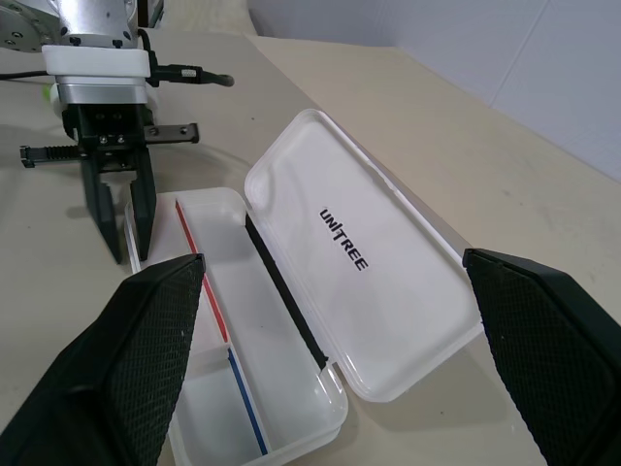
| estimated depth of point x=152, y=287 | 7 centimeters |
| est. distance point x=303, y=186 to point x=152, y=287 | 21 centimeters |
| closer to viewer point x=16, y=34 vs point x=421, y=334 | Point x=421, y=334 |
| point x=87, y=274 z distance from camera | 24 centimeters |
